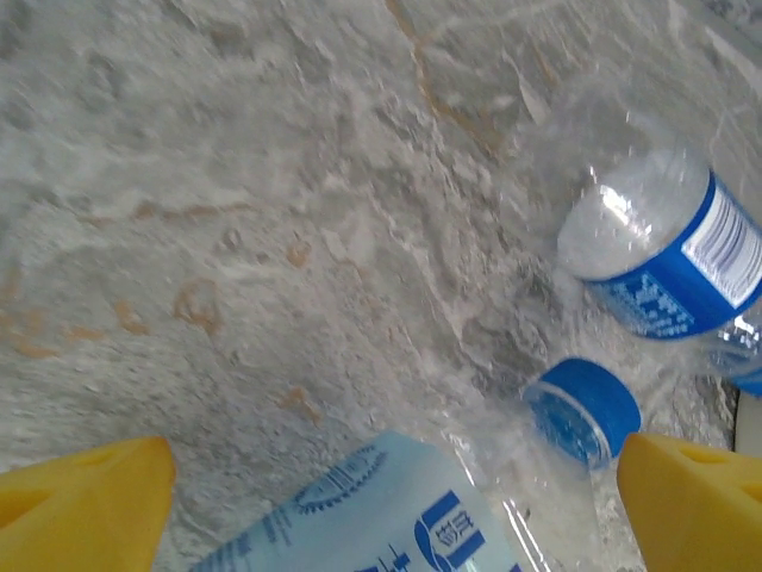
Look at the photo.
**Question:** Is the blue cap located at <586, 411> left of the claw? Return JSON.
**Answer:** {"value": false}

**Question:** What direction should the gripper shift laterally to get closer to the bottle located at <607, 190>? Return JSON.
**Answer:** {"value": "right"}

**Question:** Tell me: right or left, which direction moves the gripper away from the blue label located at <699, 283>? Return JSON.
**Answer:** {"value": "left"}

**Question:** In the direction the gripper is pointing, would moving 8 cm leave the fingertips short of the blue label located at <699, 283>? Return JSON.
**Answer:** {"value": false}

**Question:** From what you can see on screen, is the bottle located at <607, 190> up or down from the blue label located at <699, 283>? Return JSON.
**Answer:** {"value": "up"}

